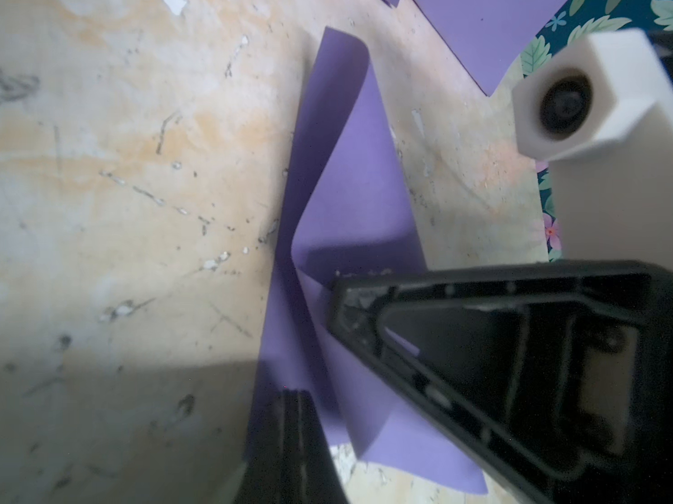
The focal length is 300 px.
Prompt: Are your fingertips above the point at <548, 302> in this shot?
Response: No

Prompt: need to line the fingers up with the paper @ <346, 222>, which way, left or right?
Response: Right

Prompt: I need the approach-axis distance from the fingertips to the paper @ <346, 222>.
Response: 3.0 cm

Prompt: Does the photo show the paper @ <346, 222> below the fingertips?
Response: No

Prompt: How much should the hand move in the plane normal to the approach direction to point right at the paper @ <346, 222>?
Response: 1.7 cm to the right / 4.5 cm up

